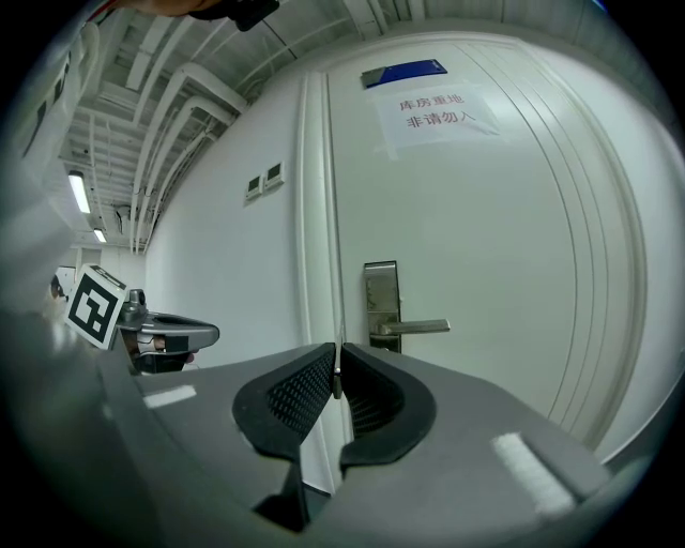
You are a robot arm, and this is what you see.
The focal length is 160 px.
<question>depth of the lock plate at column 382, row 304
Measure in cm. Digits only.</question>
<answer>32.3</answer>
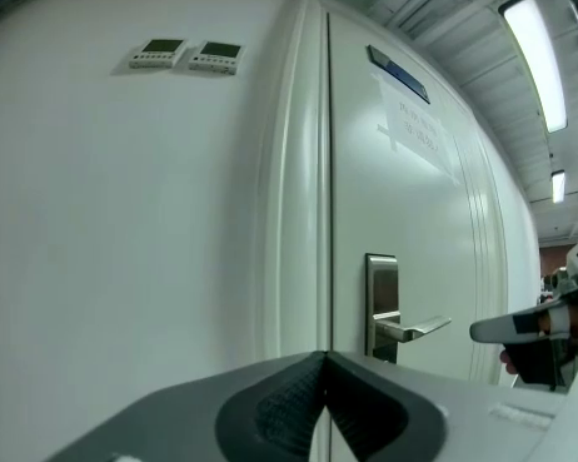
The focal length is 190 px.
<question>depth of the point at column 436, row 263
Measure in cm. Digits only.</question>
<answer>34.3</answer>
